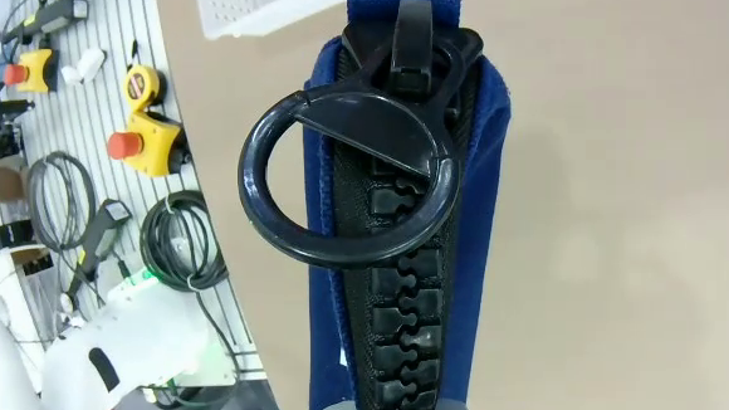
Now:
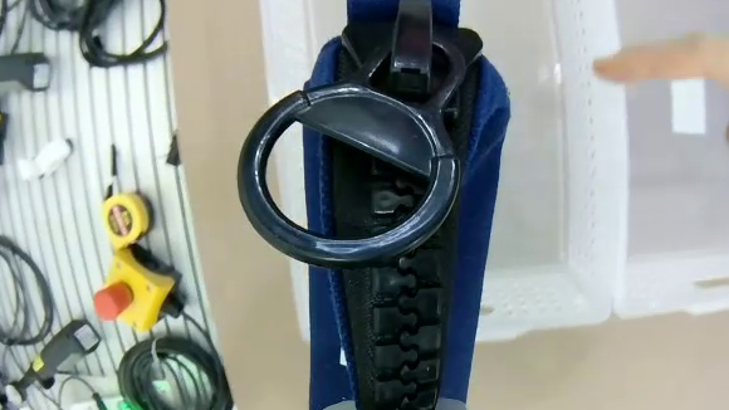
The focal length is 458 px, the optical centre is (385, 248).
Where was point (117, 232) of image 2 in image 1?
[134, 96]
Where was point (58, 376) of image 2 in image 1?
[100, 267]
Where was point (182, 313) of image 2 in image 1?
[190, 160]
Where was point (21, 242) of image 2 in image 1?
[71, 147]
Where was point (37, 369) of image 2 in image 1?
[81, 261]
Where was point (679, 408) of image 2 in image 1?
[681, 118]
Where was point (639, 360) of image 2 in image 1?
[591, 47]
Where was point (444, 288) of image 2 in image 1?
on the gripper
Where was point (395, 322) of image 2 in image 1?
moved
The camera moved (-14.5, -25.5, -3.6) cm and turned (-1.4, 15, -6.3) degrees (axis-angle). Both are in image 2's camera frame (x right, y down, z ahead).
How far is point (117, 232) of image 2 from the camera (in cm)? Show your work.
Same point in image 1: (134, 96)
Lens distortion: too large to triangulate
Estimated depth ≈ 48.2 cm
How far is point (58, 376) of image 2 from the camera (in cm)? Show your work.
Same point in image 1: (100, 267)
Lens distortion: too large to triangulate
Estimated depth ≈ 57.6 cm
